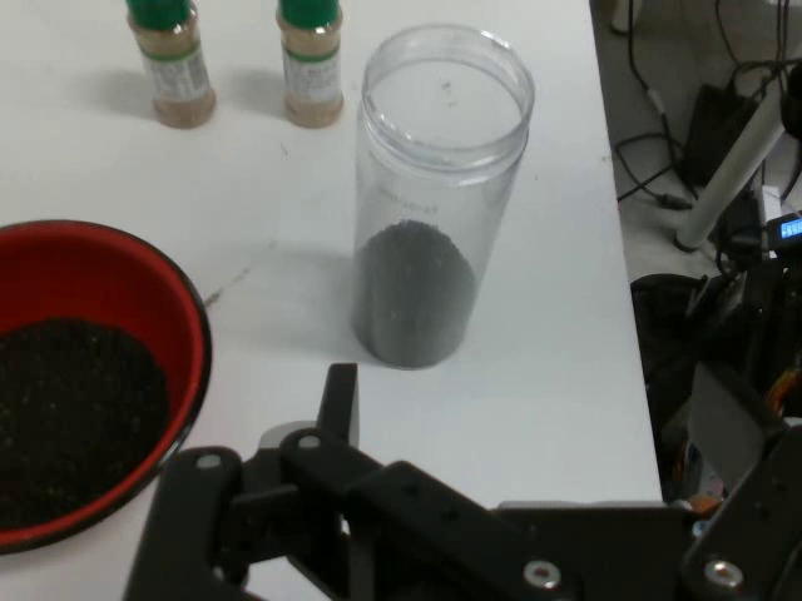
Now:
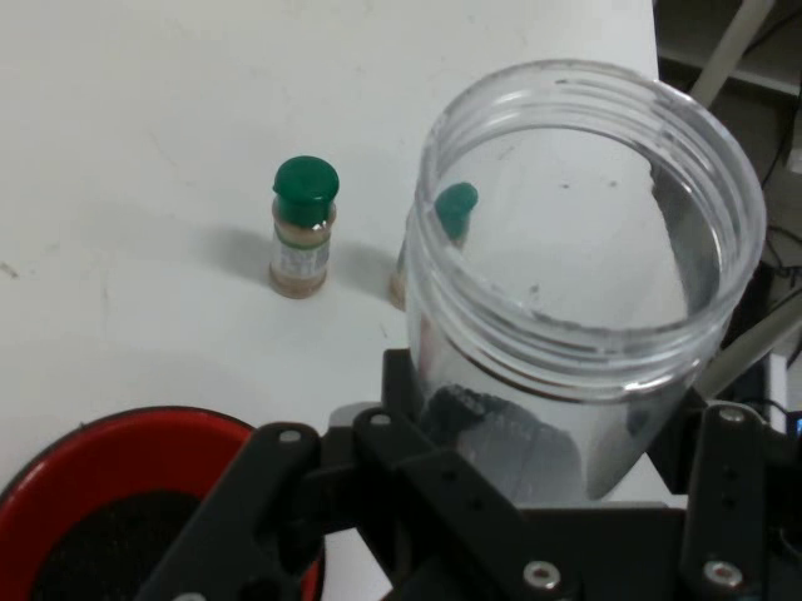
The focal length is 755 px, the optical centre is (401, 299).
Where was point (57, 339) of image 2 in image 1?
out of view
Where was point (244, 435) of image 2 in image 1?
[116, 242]
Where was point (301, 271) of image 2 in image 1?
[178, 90]
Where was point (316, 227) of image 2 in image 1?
[177, 29]
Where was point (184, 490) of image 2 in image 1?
[77, 318]
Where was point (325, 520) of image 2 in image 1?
on the gripper
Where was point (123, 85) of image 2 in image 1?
out of view
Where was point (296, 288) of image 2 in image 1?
[183, 115]
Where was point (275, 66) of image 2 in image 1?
out of view
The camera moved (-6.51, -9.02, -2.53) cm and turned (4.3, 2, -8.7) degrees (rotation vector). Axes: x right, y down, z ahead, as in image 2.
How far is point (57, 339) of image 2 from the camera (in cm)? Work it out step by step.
In image 1: out of view, so can't triangulate
Depth ≈ 45.7 cm
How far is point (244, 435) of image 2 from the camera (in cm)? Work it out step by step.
In image 1: (116, 242)
Lens distortion: small
Without the rotation = (116, 242) rotated by (-4.3, -2, 8.7) degrees = (95, 253)
Shift in y = 253 - 435 = -182 px
Pixels from centre = 253 - 299 = -46 px
Depth = (focal length × move down - pixels from centre × move ahead) / shift = (755 × (-9.02) - (-46) × (-2.53)) / (-182) = (-6810.1 - 116.38) / (-182) = -6926.48 / (-182) = 38.1 cm
